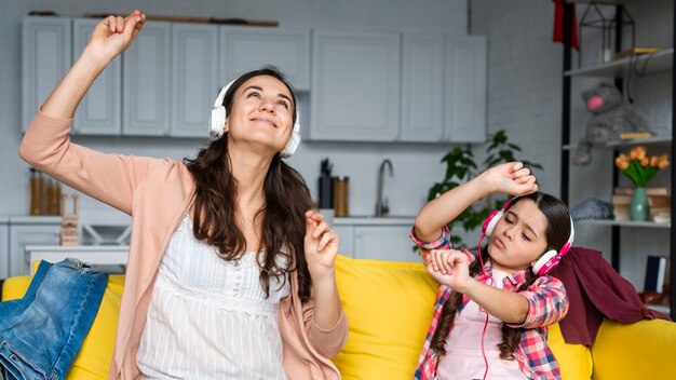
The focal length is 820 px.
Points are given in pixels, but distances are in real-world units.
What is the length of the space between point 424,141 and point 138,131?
2.20m

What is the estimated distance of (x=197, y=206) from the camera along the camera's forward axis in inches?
78.6

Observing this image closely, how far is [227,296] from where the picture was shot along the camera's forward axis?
1.93m

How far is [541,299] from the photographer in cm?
206

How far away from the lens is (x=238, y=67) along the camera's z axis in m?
6.02

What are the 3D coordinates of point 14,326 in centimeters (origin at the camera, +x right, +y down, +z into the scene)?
(-74, 31, 188)

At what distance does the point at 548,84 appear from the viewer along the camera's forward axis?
5.45 meters

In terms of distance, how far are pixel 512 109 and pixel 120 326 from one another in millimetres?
4534

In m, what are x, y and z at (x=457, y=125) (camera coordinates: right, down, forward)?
(0.93, -0.50, 6.39)

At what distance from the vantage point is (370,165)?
669 centimetres

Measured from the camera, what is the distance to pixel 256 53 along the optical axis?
19.8 ft

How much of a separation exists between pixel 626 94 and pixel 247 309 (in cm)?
319

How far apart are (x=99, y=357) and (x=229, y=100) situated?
2.41 ft

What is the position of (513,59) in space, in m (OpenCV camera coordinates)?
(1.28, -0.95, 5.97)

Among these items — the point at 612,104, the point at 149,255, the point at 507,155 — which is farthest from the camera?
the point at 507,155

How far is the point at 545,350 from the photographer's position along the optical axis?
7.05 ft

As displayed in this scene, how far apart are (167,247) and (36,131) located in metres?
0.42

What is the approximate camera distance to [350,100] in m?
6.22

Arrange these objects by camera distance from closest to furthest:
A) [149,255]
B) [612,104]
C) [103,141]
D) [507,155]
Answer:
[149,255] < [612,104] < [507,155] < [103,141]

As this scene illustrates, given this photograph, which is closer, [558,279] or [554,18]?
[558,279]

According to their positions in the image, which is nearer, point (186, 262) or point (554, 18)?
point (186, 262)

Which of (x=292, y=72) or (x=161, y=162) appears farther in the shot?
(x=292, y=72)

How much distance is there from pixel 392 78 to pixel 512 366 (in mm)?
4380
